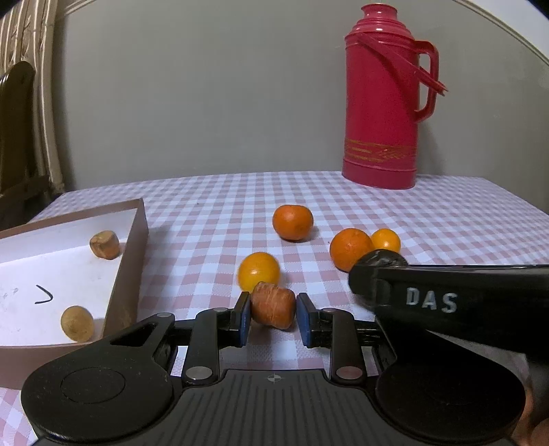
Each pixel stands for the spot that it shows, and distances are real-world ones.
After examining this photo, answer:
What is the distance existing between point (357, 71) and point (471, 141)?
1.382 ft

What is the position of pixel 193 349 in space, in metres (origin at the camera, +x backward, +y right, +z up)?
(-0.072, -0.025, -0.035)

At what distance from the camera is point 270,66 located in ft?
1.468

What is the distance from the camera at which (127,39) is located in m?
0.384

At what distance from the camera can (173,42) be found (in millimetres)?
406

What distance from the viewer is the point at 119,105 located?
1.506ft

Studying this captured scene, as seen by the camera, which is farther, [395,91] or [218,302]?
[395,91]

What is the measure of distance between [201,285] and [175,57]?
1.653 feet

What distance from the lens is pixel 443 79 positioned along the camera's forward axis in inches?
17.41

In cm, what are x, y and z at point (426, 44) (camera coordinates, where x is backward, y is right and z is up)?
(-28.3, 25.9, 32.6)

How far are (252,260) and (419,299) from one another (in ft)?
0.415

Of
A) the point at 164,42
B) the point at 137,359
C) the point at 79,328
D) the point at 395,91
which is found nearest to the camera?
the point at 137,359

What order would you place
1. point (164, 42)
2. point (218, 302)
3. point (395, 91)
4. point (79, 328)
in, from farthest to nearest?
point (164, 42), point (395, 91), point (218, 302), point (79, 328)

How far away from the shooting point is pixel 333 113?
1.629 ft

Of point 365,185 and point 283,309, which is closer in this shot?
point 283,309

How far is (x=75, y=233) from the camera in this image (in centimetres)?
23.9

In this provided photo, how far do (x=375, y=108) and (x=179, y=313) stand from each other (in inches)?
16.32

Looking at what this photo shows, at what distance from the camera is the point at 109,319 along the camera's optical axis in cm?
10.9

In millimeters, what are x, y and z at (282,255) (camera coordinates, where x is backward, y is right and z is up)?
(-243, 8, -17)

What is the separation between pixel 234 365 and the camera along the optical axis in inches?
5.34

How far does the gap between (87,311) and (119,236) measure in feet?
0.466

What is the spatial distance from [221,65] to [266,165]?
9.75 inches
